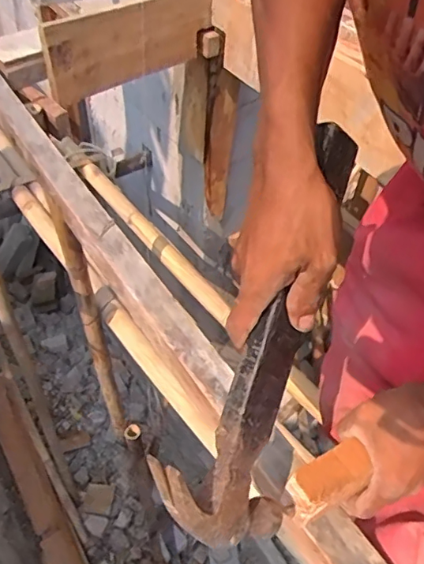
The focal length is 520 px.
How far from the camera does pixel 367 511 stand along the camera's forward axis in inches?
17.23

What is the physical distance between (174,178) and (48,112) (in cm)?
92.2

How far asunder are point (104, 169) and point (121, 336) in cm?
79.6

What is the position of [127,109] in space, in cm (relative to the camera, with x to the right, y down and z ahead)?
(-32.5, -66.7, 202.1)

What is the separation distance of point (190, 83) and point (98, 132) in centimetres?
94.2

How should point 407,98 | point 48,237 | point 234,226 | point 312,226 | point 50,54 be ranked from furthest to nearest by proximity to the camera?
point 234,226 → point 48,237 → point 50,54 → point 312,226 → point 407,98

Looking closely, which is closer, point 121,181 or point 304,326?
point 304,326

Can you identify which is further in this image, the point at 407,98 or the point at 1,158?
the point at 1,158

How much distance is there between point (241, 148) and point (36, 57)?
738 mm

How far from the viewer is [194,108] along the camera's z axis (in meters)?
1.549

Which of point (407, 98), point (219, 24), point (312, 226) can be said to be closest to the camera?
point (407, 98)

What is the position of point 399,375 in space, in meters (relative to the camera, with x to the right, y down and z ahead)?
(0.194, 0.097, 0.533)

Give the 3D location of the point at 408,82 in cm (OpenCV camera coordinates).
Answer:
(10.4, -10.6, 27.4)

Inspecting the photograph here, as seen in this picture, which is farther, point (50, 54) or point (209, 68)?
point (209, 68)

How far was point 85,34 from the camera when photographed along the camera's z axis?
1079 millimetres

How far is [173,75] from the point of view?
1525 mm

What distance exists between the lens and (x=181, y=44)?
1.228 metres

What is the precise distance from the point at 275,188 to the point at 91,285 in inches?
42.32

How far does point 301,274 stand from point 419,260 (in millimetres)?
196

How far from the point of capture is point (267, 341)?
14.16 inches

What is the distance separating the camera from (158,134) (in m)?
1.815

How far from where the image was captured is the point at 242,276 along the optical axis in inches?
13.88

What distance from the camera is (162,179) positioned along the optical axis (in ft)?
6.830
